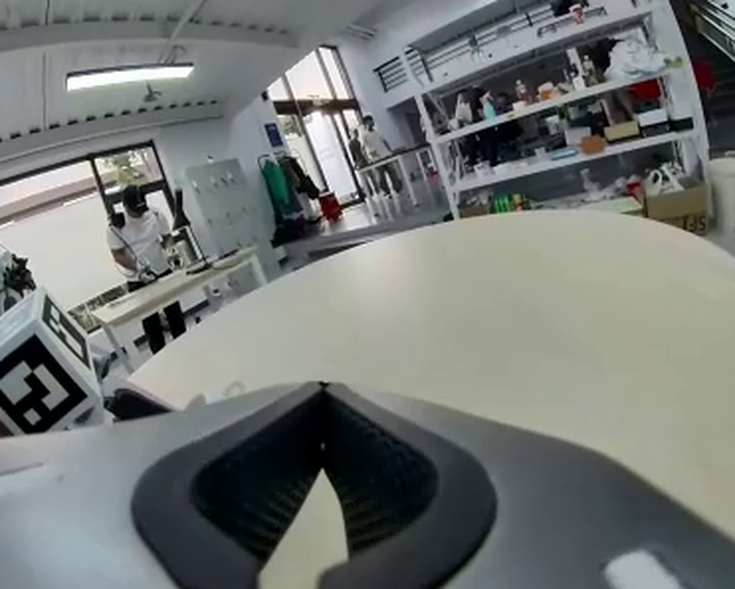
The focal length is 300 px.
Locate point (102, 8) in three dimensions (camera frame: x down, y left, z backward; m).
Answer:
(-1.882, 1.813, -0.970)

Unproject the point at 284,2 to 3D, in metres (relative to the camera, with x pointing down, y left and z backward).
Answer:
(-2.685, 0.725, -1.893)

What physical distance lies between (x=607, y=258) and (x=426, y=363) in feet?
0.993

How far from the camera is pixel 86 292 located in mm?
2738

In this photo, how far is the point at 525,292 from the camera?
0.399 meters

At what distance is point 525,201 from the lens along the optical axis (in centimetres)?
212.3

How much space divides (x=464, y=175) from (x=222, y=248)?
2935 mm

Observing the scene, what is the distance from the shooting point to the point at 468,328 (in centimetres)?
38.4

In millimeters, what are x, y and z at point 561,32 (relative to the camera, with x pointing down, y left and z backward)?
(-1577, -1319, -1295)

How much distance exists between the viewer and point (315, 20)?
90.82 inches

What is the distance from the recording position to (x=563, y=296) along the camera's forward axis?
35.6 centimetres

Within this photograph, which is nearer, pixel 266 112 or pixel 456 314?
pixel 456 314

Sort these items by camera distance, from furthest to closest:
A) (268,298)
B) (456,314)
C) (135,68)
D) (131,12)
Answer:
(135,68), (131,12), (268,298), (456,314)

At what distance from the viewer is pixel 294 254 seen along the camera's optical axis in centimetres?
413.5

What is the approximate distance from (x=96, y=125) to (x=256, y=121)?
8.053 feet

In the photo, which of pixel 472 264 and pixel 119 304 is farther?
pixel 119 304

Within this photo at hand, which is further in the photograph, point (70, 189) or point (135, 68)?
point (70, 189)

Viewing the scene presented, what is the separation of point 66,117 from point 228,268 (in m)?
2.962

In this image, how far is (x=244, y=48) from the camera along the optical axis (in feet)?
7.855

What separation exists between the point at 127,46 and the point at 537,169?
11.529ft

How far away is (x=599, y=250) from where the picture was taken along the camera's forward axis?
15.83 inches

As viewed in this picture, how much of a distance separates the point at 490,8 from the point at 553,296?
7.699 feet

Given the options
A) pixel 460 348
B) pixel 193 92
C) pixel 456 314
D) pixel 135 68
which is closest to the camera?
pixel 460 348
